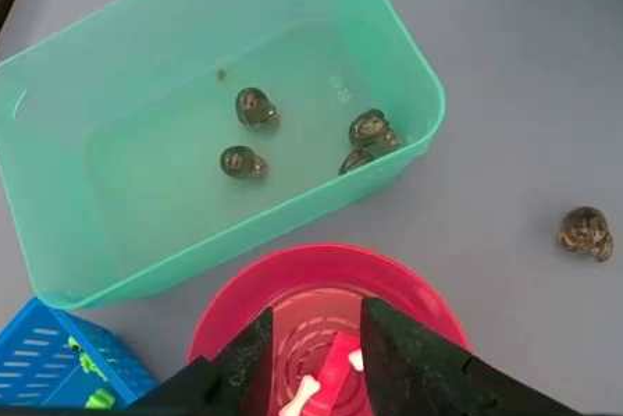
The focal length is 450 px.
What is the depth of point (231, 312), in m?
0.210
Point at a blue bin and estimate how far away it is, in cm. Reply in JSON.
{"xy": [43, 370], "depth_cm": 23.3}
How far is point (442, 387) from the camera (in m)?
0.065
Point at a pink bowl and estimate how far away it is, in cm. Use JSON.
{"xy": [426, 301], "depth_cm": 18.4}
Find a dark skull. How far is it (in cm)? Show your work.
Location: (584, 231)
Opposite edges: (581, 255), (595, 209)
Apparent size = √((595 − 581)² + (255 − 209)²) = 48 px
Real size ≈ 2.2 cm
Depth = focal length × real size / apparent size = 450 × 2.2 / 48 = 20.6 cm
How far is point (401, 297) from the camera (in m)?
0.197
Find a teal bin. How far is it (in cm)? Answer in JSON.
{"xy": [66, 182], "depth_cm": 24.7}
